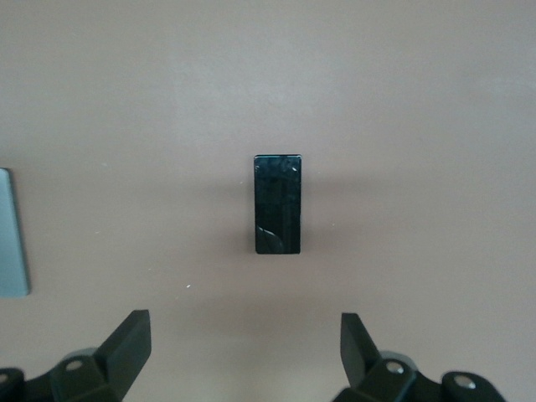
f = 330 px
Q1. Up-down offset from the TCP line to the phone at 278,205, per the wrist camera?
A1. Up by 1.4 cm

Q2. How far to the left or right of where the gripper is pointing is the phone at 278,205?
A2. Right by 2.7 cm

Q3. How far does the arm still need to advance before the fingertips are even with the phone at 278,205?
A3. Approx. 34.8 cm

